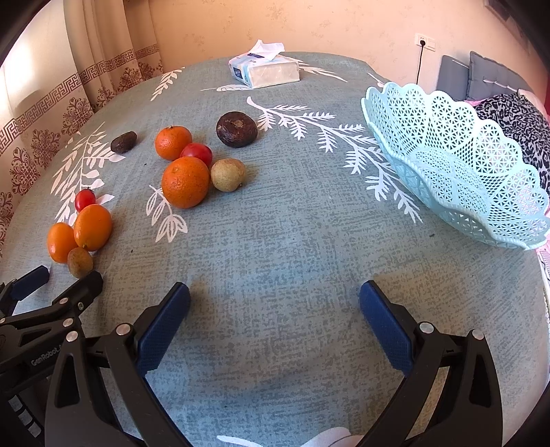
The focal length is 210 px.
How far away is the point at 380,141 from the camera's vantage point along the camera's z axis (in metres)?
0.113

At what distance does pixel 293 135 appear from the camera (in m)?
0.200

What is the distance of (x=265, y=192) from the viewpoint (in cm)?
15.7

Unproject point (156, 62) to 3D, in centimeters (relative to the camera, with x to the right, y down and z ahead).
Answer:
(-58.9, -83.3, 71.3)

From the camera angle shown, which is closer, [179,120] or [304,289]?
[304,289]

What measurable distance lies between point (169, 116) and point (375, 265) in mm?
330

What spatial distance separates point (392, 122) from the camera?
0.564 ft

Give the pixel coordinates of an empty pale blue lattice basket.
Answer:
[481,192]

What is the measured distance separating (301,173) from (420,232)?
104 millimetres

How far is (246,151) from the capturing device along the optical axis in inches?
7.51

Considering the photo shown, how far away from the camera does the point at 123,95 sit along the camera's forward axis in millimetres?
398

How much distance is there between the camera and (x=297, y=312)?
0.338 feet

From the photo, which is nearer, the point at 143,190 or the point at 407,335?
the point at 407,335

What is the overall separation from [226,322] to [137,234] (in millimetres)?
102

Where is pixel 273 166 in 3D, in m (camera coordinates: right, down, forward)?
(0.001, -0.050, 0.174)

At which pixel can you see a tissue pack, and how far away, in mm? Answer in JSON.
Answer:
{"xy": [264, 71], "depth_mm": 274}

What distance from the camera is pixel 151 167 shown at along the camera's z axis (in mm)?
194

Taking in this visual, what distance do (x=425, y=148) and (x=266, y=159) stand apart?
0.177 m

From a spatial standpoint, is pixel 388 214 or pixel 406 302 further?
pixel 388 214
